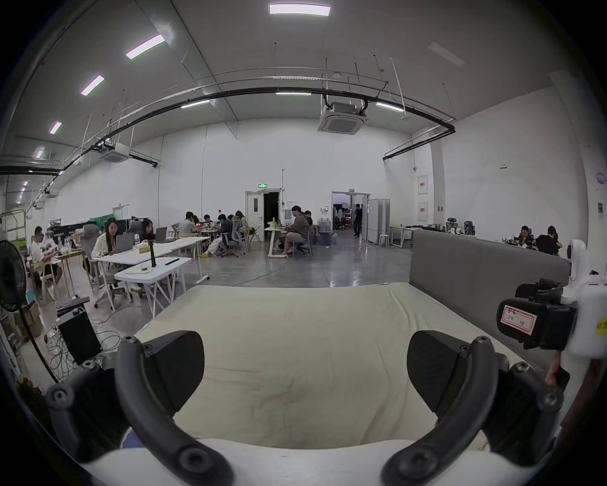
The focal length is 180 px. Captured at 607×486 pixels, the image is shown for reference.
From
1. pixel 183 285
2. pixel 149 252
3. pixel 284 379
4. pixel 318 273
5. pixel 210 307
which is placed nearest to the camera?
pixel 284 379

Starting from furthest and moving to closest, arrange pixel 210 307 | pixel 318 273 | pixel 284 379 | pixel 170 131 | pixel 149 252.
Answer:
1. pixel 170 131
2. pixel 318 273
3. pixel 149 252
4. pixel 210 307
5. pixel 284 379

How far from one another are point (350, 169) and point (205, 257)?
20.645ft

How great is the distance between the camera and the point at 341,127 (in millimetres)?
3741

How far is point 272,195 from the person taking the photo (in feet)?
22.878

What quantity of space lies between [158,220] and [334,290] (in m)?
8.968

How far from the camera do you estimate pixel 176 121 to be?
5111mm

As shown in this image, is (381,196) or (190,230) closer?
(190,230)

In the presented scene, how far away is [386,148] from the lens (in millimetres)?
6816

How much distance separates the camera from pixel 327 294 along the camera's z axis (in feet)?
4.475

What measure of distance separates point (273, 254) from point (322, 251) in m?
1.618

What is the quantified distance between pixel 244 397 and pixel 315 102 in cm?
743.6

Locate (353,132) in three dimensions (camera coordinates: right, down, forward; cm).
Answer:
(128.8, -286.6, 395.0)

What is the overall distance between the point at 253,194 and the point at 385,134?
255.46 inches

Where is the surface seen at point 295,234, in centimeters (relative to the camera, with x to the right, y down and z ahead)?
(-21.1, -22.2, 433.7)

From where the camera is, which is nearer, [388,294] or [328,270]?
[388,294]

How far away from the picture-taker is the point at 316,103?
17.336 ft

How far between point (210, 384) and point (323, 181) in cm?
723.6

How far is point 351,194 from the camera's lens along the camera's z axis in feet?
23.346

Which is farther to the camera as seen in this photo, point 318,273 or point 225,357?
point 318,273

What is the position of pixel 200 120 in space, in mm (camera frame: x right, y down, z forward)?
(-4364, -5218, 5612)

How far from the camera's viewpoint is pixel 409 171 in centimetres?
698.9

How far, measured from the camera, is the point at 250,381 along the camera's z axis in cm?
53.3
